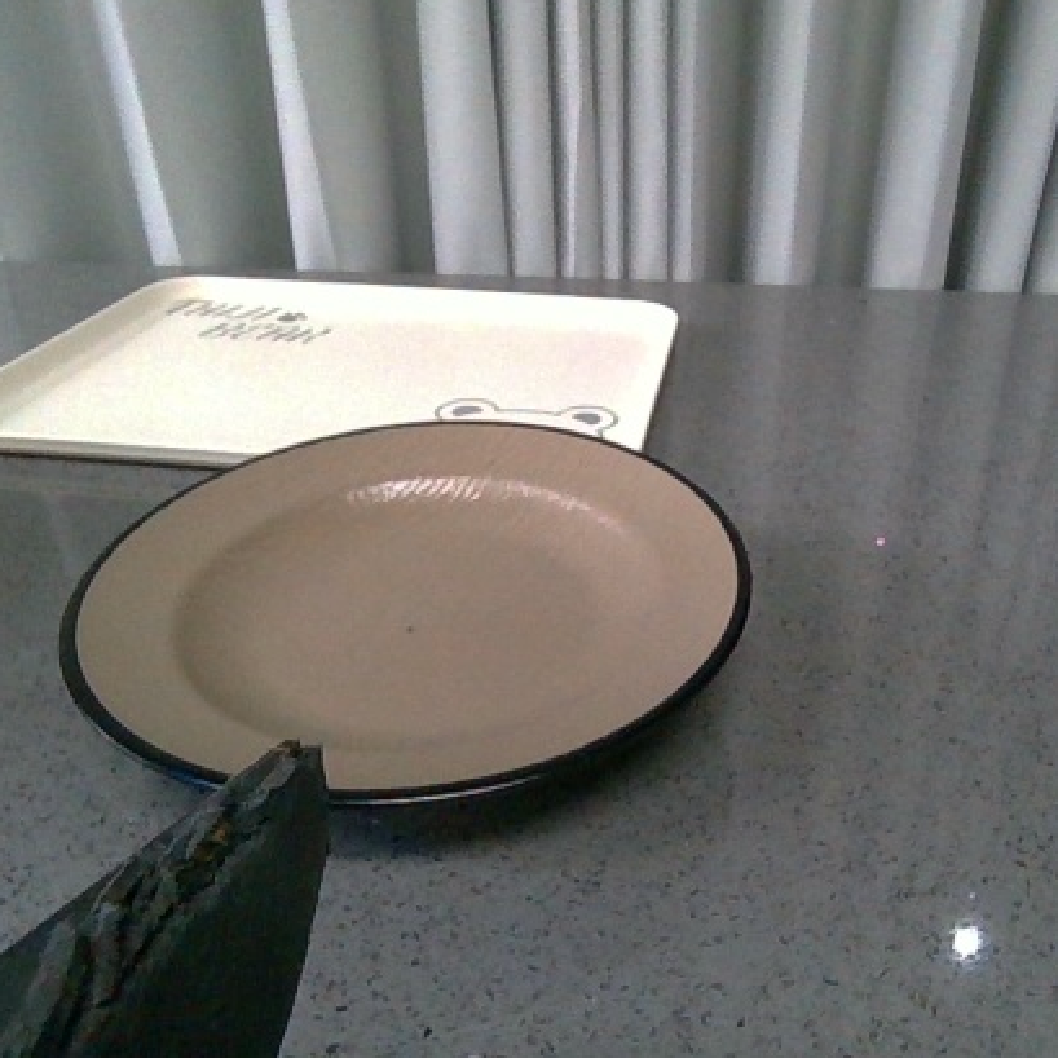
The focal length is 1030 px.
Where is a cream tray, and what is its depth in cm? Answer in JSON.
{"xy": [301, 363], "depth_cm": 64.1}
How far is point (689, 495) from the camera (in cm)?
39.4
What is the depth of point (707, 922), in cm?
28.4
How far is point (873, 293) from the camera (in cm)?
78.5
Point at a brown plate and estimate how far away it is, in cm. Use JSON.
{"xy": [404, 598], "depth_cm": 38.7}
